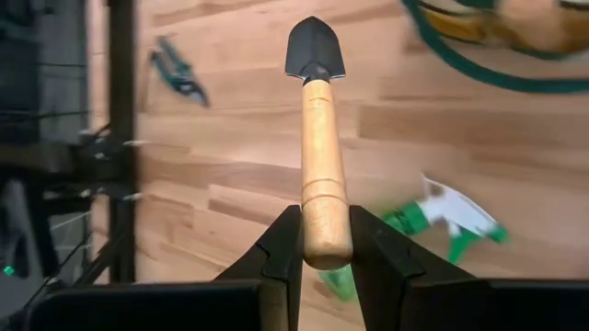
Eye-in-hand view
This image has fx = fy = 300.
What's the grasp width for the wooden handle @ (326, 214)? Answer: 0.015 m.
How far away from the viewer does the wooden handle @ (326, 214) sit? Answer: 0.097 m.
